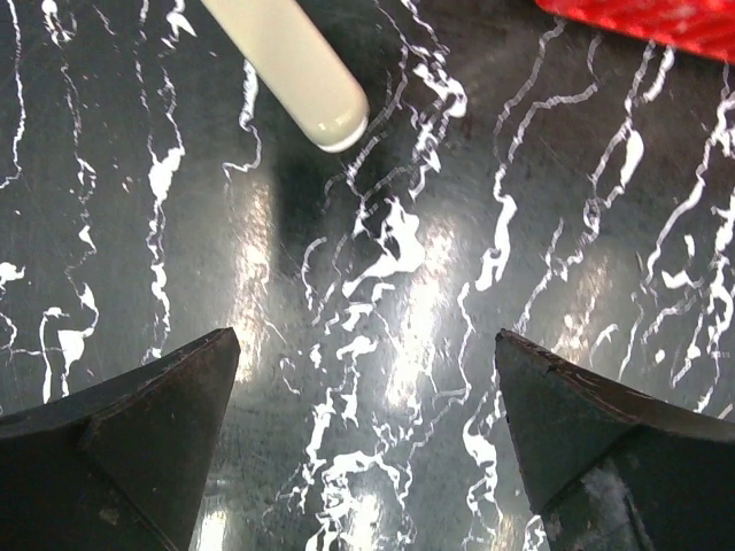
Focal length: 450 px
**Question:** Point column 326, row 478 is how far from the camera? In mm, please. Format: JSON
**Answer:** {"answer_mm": 277}

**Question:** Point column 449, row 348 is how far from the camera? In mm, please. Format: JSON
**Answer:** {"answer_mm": 258}

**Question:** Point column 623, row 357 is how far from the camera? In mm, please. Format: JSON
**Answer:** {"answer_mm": 267}

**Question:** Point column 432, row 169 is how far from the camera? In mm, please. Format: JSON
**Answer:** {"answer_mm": 231}

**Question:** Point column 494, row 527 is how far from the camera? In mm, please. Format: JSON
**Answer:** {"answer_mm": 295}

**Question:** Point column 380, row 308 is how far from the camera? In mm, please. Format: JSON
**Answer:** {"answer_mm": 249}

